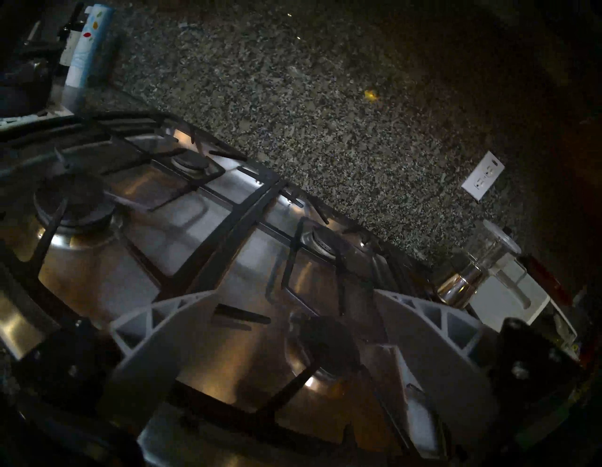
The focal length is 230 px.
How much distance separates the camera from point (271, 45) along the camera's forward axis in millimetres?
460

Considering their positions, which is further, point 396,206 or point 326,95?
point 396,206

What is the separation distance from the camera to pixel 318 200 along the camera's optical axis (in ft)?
1.746

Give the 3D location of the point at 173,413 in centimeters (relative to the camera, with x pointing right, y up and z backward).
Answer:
(-7.2, -10.6, -11.3)

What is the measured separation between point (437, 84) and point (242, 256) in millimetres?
552

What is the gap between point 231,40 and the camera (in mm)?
461

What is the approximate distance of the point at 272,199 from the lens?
402 millimetres

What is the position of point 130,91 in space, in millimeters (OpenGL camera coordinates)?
(-454, 383, -530)

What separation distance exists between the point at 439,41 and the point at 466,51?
0.070 metres

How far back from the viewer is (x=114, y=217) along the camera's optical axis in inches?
7.84

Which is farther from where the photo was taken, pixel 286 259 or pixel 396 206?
pixel 396 206

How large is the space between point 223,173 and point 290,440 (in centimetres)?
36.2

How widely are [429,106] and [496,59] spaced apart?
0.706 ft

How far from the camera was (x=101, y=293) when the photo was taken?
14.1 centimetres

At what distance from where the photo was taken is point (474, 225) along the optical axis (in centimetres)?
57.0

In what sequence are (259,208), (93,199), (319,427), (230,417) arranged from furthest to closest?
(259,208) > (93,199) > (319,427) > (230,417)

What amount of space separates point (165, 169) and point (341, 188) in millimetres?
408

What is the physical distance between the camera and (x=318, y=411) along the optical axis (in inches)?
6.15

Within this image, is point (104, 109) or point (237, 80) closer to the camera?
point (104, 109)

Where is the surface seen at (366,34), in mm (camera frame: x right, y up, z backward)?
(149, 423, -426)

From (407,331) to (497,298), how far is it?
0.682 meters

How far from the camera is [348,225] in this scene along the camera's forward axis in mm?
510

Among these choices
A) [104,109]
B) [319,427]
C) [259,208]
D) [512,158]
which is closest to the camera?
[319,427]
